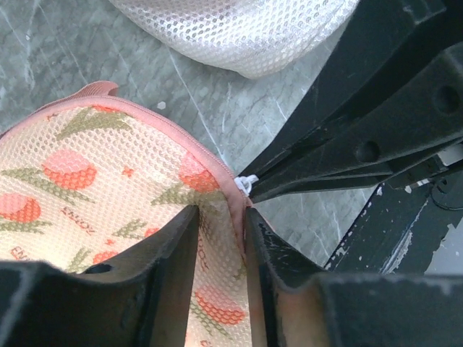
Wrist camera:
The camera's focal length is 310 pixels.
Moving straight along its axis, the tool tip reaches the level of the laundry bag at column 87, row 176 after 14 millimetres.
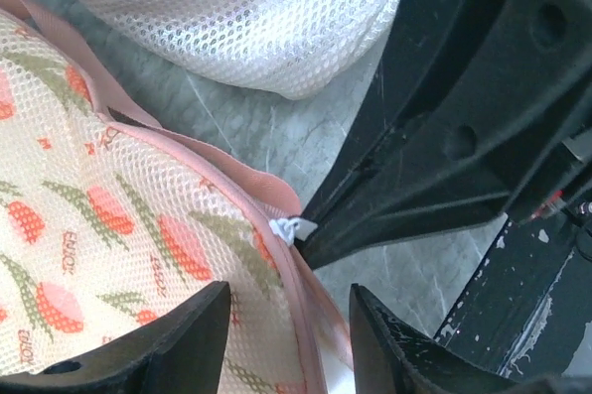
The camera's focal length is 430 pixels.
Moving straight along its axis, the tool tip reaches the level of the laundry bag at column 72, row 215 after 49 millimetres.
